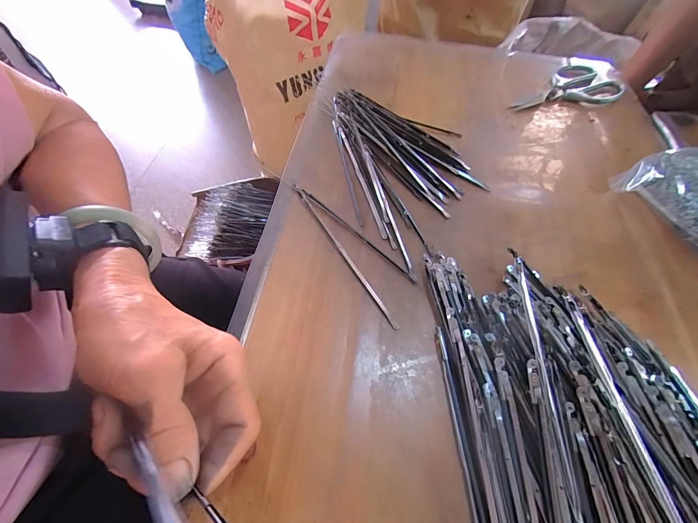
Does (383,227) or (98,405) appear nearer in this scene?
(98,405)

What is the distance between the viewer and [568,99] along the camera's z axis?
457 millimetres

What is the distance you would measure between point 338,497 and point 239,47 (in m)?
0.80

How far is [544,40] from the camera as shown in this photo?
27.72 inches

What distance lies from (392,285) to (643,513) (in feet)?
0.68

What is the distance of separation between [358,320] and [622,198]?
335mm

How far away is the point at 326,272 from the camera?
0.29 metres

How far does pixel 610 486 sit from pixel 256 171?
1200 millimetres

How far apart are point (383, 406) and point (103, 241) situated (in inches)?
8.67

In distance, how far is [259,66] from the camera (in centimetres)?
70.2

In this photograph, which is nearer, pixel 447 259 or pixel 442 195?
pixel 447 259

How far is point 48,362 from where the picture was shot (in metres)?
0.24

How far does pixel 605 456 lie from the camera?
0.19 metres

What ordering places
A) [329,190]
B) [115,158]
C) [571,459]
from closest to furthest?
[571,459], [115,158], [329,190]

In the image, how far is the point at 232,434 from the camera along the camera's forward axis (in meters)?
0.16

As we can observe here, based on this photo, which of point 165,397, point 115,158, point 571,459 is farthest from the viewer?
point 115,158

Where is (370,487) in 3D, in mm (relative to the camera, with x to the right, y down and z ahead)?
(14, 147, 200)

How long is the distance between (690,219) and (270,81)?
77.6cm

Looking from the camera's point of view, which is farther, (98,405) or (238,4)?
(238,4)

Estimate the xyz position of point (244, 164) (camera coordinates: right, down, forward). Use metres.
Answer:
(-0.401, -0.371, 1.179)

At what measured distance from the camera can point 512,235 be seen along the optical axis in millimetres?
315

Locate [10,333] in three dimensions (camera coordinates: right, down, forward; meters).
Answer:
(-0.242, 0.052, 0.221)

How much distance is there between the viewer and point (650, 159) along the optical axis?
0.34 m
